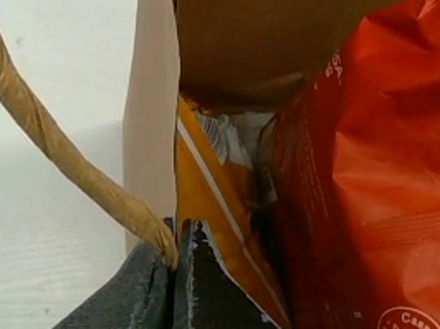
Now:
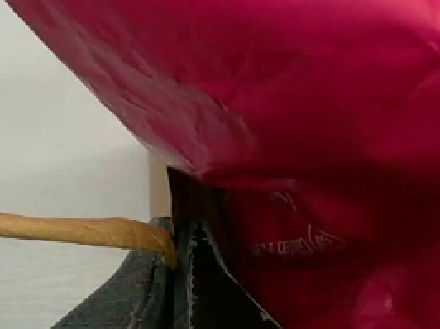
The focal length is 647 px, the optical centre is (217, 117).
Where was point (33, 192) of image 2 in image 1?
[0, 194]
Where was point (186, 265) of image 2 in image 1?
on the gripper
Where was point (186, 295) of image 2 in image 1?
on the gripper
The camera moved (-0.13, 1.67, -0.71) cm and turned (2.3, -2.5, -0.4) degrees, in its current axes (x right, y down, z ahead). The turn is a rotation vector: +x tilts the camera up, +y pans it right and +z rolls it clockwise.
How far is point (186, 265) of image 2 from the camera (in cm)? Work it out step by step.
Same point in image 1: it moves with the camera, so can't triangulate
Depth: about 11.1 cm
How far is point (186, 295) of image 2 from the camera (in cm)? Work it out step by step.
Same point in image 1: it moves with the camera, so can't triangulate
Depth: about 9.8 cm
